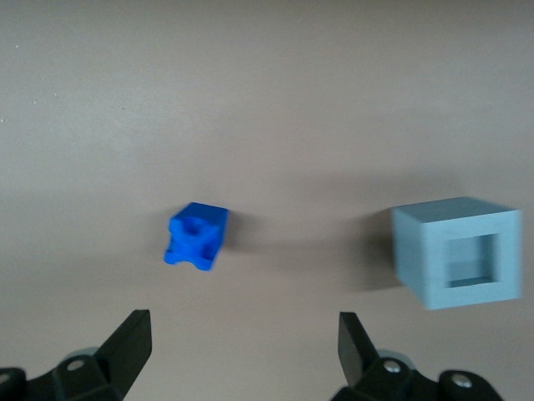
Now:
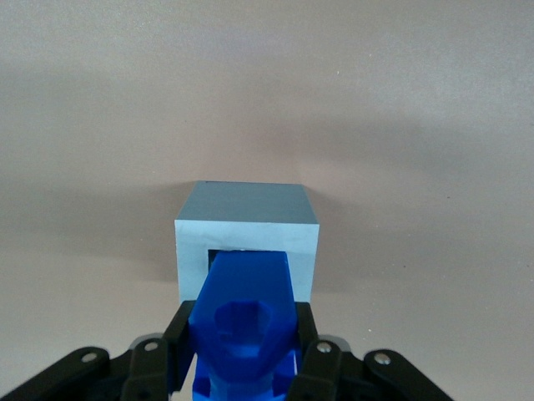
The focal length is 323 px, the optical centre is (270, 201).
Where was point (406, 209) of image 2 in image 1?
out of view
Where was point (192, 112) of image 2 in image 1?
[388, 159]
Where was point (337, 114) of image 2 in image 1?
[486, 141]
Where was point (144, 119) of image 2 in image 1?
[357, 170]
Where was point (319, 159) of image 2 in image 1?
[478, 175]
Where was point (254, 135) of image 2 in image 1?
[431, 167]
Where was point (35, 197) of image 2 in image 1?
[282, 238]
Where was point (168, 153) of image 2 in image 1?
[373, 190]
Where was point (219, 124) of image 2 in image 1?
[407, 164]
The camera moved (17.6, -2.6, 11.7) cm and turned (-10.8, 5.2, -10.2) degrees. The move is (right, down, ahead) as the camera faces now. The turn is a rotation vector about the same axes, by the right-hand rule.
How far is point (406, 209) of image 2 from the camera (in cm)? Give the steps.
Match in image 1: out of view, so can't triangulate
Depth: about 28.9 cm
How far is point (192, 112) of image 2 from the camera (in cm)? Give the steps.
Match in image 1: (388, 159)
Lens distortion: small
Without the rotation = (388, 159) rotated by (10.8, -5.2, 10.2) degrees = (370, 117)
Shift in x = 370 - 192 = 178 px
Pixels from centre = 370 - 270 = 100 px
Depth = (focal length * move right - pixels from centre * move ahead) / shift = (323 * 17.6 - 100 * 11.7) / 178 = (5684.8 - 1170) / 178 = 4514.8 / 178 = 25.4 cm
